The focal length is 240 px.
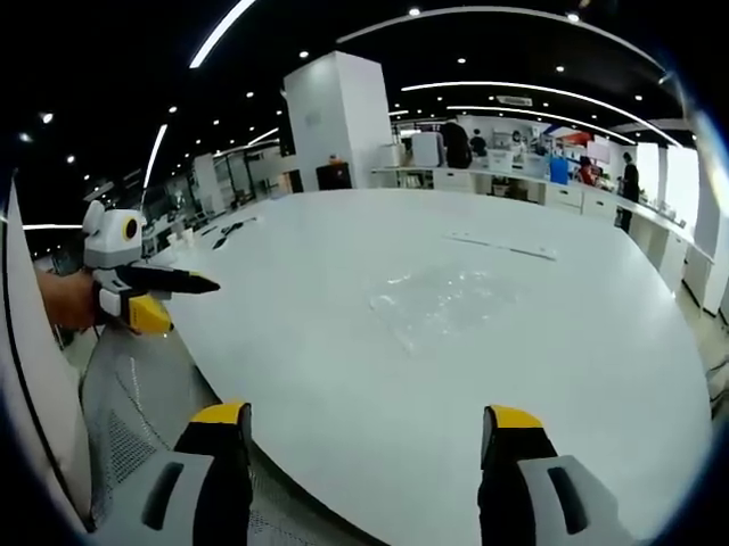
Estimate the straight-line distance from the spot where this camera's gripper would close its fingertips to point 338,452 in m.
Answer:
0.119

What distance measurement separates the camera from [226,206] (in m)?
5.044

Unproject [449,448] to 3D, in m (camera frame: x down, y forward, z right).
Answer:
(0.144, 0.176, 0.076)

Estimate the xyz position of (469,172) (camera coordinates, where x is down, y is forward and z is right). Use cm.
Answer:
(-119.3, 202.7, 103.6)

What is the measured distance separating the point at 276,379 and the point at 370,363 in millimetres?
120

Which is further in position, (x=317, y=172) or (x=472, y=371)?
(x=317, y=172)

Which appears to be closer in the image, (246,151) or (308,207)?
(308,207)

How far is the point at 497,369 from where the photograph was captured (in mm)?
240

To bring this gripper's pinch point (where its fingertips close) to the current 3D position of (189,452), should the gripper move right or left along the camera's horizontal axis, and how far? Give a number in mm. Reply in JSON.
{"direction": "left", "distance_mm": 70}

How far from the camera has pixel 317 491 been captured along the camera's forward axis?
0.154 metres

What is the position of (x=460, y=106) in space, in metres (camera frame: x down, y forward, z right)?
(-4.822, 4.498, 2.461)

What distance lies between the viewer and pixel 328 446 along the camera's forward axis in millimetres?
195

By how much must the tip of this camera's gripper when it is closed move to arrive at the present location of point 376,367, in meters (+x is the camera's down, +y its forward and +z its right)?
(0.035, 0.146, 0.001)

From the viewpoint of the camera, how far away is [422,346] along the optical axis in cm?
29.2

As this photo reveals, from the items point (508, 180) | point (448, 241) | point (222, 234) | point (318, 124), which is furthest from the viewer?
point (508, 180)

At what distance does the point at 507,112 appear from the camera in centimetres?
427.9

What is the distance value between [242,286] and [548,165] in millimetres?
2781

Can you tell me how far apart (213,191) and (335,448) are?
6401 millimetres

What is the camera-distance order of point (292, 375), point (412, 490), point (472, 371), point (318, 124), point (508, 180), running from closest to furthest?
1. point (412, 490)
2. point (472, 371)
3. point (292, 375)
4. point (318, 124)
5. point (508, 180)

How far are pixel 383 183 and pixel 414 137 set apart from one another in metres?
0.871

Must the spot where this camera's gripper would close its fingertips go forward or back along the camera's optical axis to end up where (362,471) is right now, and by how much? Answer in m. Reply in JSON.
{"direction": "forward", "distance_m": 0.042}

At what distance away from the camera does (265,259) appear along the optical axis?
2.009 ft

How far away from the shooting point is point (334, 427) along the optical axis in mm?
213

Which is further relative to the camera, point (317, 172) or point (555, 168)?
point (317, 172)

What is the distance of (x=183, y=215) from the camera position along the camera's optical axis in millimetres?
4151

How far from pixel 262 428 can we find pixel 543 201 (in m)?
2.691

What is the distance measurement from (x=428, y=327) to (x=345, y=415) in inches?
6.47
